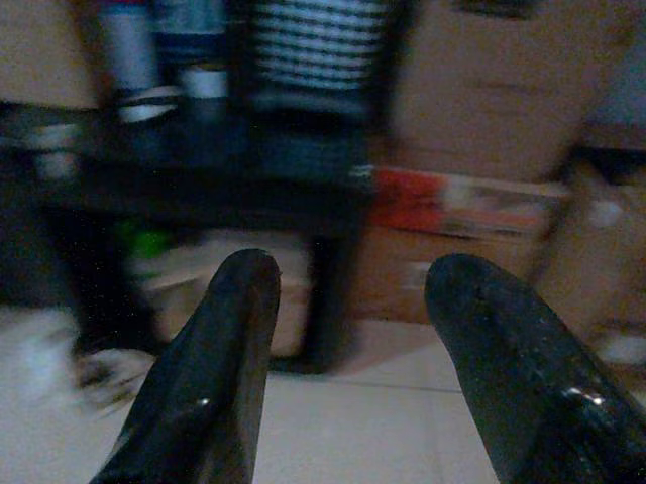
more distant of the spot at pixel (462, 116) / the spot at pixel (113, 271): the spot at pixel (113, 271)
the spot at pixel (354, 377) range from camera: 94.5 cm
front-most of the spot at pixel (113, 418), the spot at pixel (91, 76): the spot at pixel (91, 76)
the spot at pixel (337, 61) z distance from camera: 71.9 cm
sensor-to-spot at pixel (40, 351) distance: 92.0 cm
